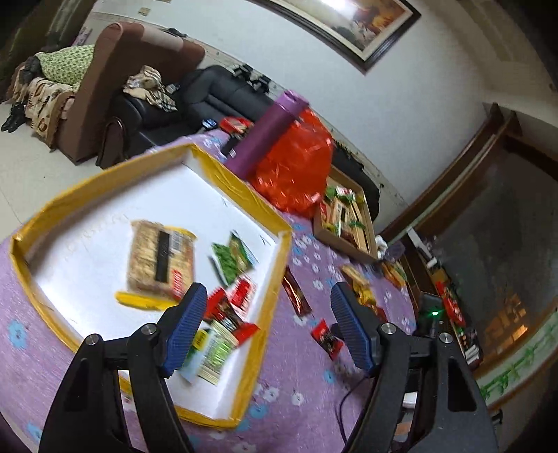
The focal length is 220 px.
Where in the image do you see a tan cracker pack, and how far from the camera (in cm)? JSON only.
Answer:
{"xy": [160, 261], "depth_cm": 18.6}

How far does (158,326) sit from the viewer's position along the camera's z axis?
73 millimetres

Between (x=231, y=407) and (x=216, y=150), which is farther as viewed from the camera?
(x=216, y=150)

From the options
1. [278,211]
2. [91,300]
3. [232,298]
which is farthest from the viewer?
[278,211]

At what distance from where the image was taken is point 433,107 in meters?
1.264

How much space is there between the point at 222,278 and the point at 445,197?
1.840 meters

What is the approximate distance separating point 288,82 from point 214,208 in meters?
1.601

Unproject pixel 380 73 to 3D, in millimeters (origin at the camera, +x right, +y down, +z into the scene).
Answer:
(910, -1269, 1236)

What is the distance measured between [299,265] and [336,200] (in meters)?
0.283

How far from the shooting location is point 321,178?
47.6 cm

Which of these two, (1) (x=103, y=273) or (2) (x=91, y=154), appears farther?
(2) (x=91, y=154)

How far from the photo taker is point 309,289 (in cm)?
35.3

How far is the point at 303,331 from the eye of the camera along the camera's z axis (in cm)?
27.8

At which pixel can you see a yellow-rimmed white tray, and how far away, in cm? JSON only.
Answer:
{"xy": [241, 194], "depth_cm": 35.3}

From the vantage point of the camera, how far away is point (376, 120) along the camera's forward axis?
4.850 ft

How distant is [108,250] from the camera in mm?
169

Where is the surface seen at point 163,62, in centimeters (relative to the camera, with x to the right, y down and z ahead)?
(-68.0, -107.4, 94.8)

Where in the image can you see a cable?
(345, 400)

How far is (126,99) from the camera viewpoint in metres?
0.828

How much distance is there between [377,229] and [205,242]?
2.162m
